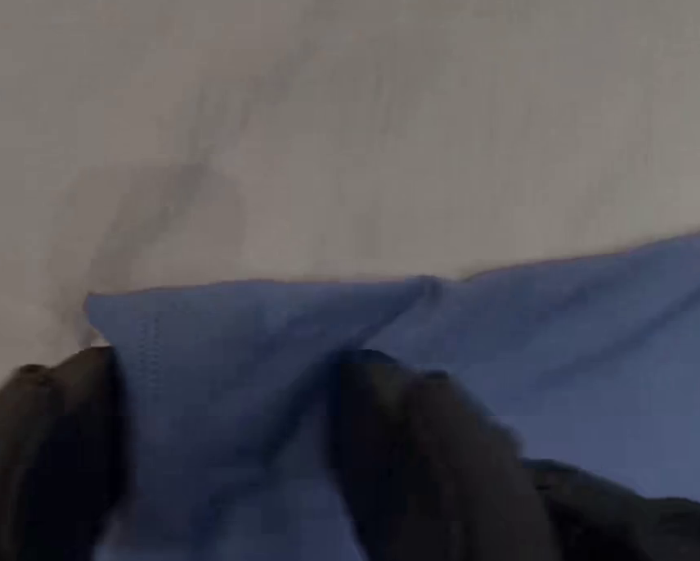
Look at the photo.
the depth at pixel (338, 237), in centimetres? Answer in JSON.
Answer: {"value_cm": 12.5}
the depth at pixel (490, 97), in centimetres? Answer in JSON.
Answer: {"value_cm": 15.4}
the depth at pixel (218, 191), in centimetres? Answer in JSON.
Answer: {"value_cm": 11.7}
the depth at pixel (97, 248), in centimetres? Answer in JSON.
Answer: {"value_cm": 10.4}
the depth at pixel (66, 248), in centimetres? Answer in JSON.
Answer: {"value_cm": 10.2}
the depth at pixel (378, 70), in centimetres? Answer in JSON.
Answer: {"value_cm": 14.2}
